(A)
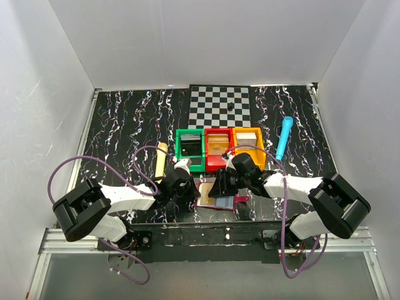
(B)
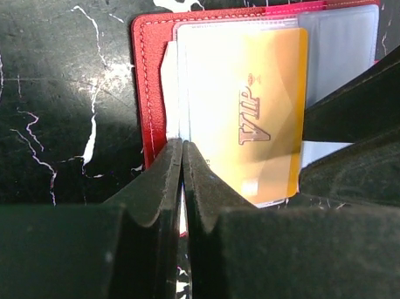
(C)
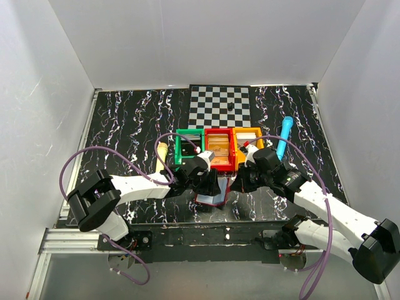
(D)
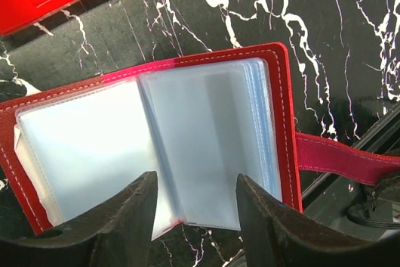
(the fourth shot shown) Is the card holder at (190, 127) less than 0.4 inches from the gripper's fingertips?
No.
